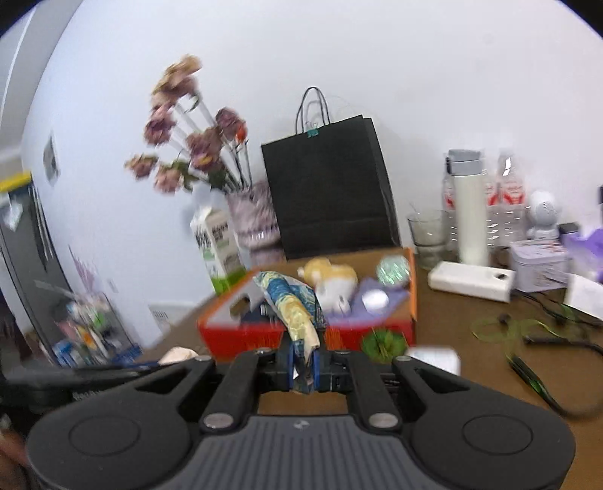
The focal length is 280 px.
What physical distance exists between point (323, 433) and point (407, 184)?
2.003ft

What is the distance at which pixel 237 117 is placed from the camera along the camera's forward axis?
48.9cm

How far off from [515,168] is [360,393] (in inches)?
23.62

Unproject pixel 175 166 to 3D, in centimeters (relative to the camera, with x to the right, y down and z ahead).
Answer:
(-30.5, -25.1, 58.7)

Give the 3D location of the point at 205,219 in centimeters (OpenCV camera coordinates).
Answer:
(-22.7, -12.2, 61.9)

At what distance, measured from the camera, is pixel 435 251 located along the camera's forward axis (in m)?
0.498

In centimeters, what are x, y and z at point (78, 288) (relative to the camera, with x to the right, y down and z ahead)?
(-188.0, 13.6, 179.2)

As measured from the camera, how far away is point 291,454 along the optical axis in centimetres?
4.6

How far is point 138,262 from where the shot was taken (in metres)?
1.164

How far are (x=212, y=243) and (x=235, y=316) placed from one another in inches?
8.73

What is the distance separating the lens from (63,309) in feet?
5.069

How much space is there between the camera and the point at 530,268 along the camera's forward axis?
337 mm

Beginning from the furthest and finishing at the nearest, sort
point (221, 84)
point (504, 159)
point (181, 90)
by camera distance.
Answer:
point (221, 84) → point (504, 159) → point (181, 90)

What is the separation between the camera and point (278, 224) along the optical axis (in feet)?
2.061

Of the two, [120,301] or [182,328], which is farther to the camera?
[120,301]

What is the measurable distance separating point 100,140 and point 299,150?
1074mm

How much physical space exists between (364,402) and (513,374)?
0.296m

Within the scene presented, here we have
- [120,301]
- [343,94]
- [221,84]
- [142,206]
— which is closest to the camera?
[343,94]

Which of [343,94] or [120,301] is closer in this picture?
[343,94]

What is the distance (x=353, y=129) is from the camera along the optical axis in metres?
0.466

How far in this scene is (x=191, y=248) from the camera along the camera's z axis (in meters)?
0.955

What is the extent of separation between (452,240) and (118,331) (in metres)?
2.008
